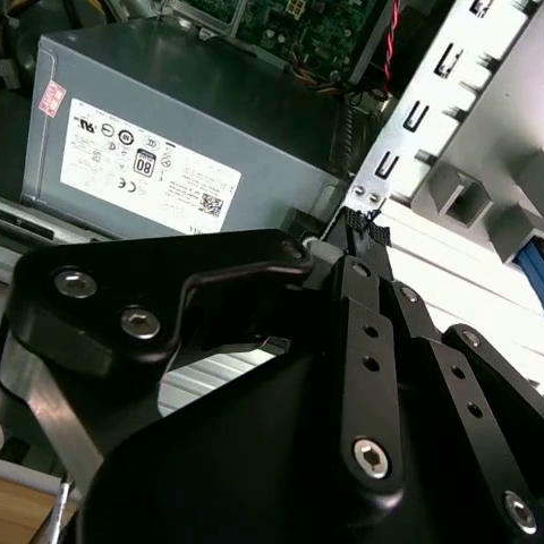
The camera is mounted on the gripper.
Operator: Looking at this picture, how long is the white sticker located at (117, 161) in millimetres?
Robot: 77 millimetres
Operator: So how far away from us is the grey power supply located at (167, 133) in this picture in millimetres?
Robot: 195 millimetres
